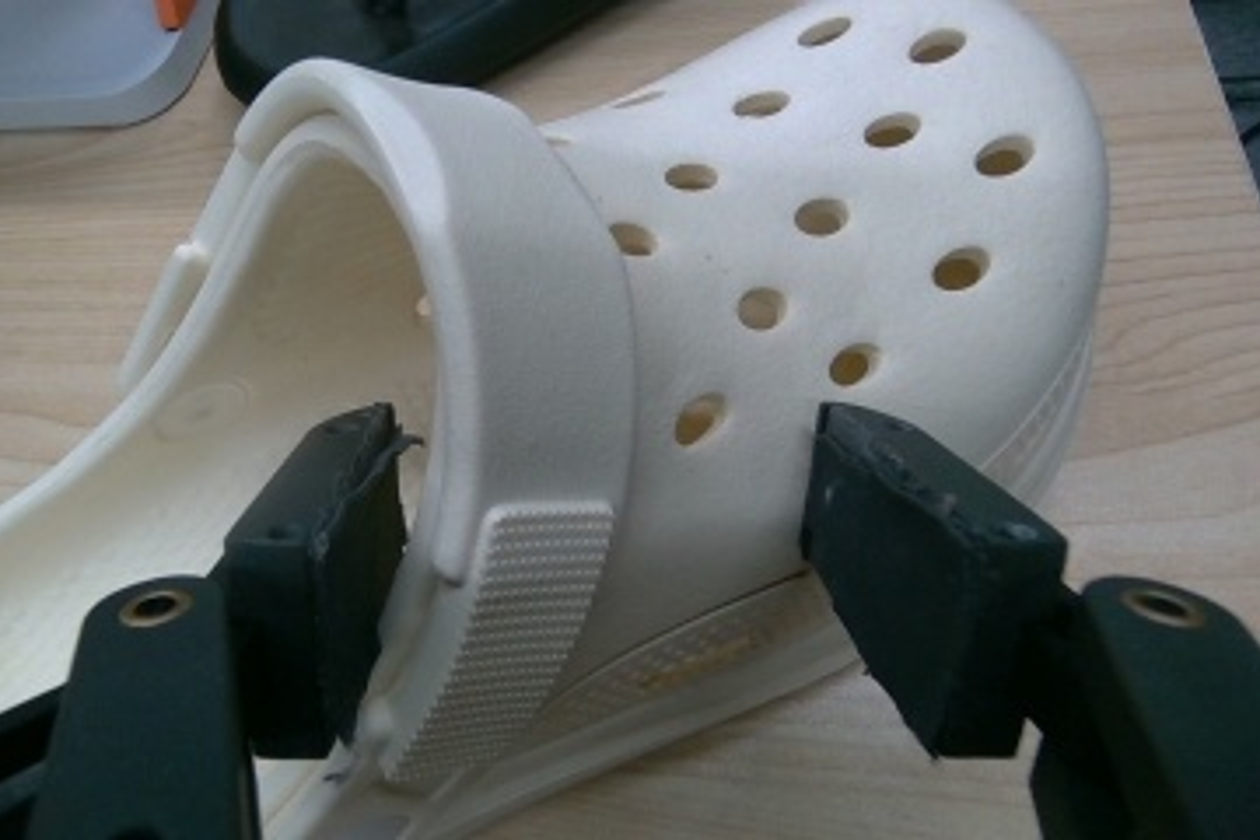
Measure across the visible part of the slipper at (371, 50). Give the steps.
Physical span ≈ 10.1 cm
Endpoints: (215, 50), (533, 50)
Apparent span = 533 - 215 = 318 px
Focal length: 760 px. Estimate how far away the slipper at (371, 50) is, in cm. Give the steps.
Distance = focal length × physical span / apparent span = 760 × 10.1 / 318 = 24.1 cm
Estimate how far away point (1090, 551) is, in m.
0.15
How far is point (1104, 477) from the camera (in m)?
0.16
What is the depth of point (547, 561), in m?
0.09
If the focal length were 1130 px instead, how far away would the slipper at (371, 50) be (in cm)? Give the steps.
Distance = focal length × physical span / apparent span = 1130 × 10.1 / 318 = 35.9 cm
